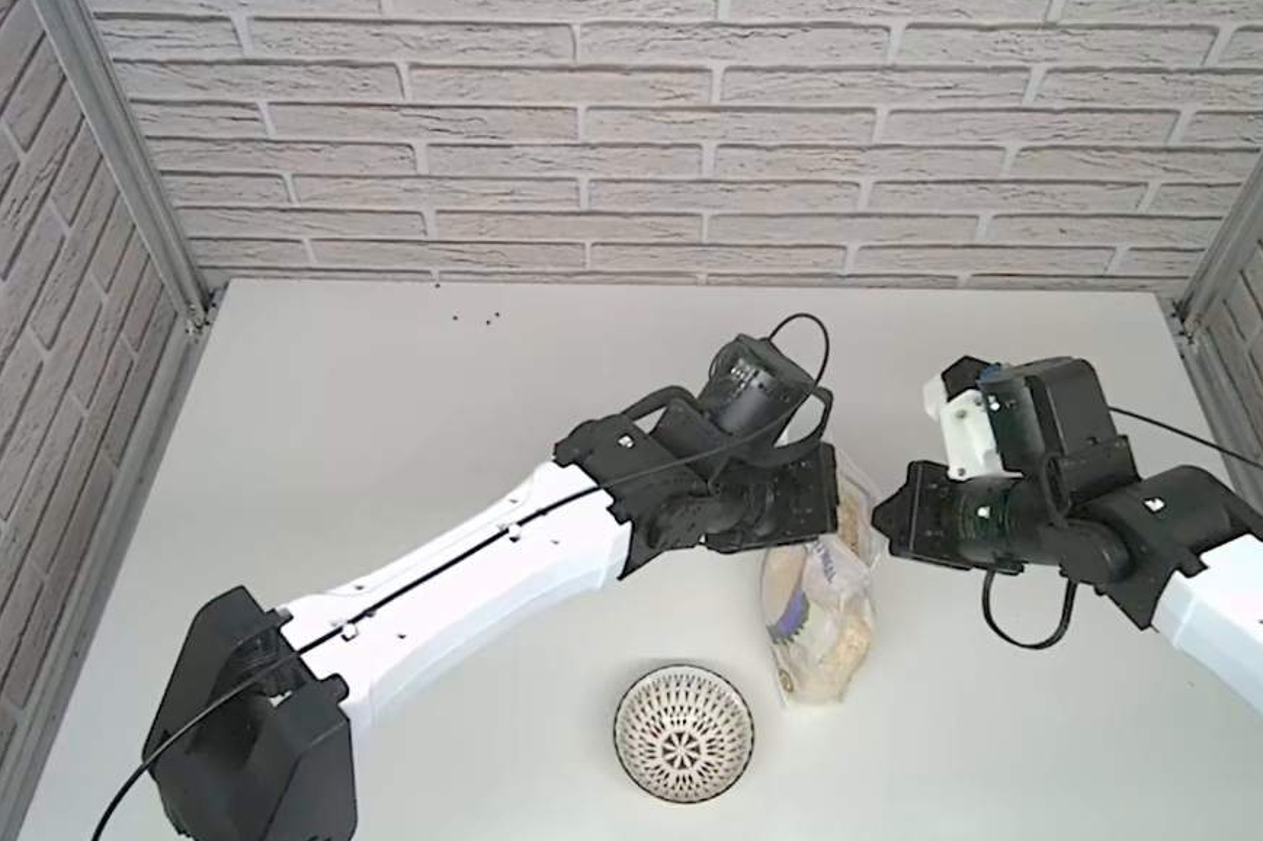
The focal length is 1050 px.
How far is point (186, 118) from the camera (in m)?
1.082
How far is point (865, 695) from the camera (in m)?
0.916
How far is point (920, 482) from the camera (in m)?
0.704
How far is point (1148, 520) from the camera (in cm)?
55.1
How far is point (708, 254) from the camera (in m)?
1.208
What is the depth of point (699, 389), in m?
0.651
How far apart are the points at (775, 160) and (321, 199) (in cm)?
49.5
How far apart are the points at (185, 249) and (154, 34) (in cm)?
27.2
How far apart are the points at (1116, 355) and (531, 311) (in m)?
0.674
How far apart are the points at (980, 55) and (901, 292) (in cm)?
30.1
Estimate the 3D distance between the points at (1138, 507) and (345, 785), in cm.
42.1
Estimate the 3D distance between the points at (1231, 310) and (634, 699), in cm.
84.2
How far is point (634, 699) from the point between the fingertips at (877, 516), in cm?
25.2
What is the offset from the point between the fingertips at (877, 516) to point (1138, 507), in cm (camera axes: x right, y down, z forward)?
8.2, -3.2, -25.3
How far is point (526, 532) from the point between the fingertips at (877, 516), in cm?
36.5
